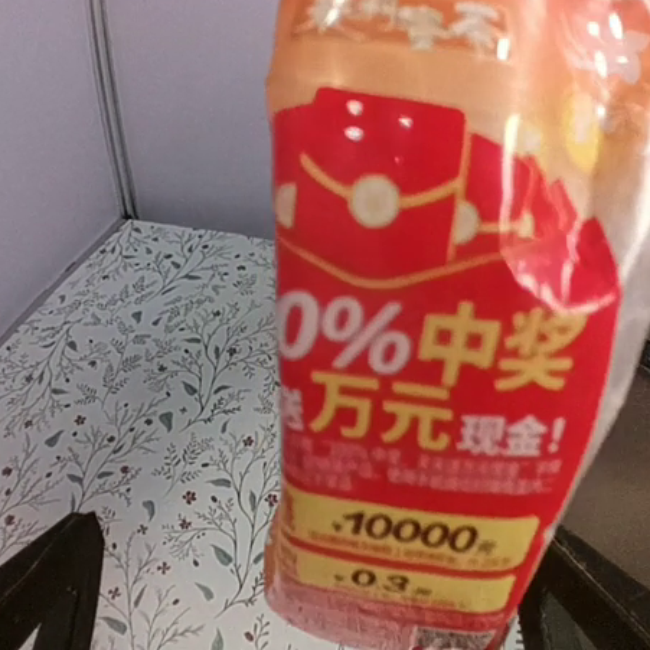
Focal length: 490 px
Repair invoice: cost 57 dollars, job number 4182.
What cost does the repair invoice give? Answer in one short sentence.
The repair invoice gives a cost of 57 dollars.

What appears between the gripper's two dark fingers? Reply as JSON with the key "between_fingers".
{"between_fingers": "a shiny package with Chinese writing"}

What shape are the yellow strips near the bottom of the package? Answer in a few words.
Wide, flat rectangles

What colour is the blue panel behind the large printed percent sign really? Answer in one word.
Red

What is the distance that the fingertips are from the glossy label at pixel column 456, row 319? Measure in cm. Return JSON.
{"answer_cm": 7.2}

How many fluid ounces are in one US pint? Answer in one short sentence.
One US pint contains 16 US fluid ounces.

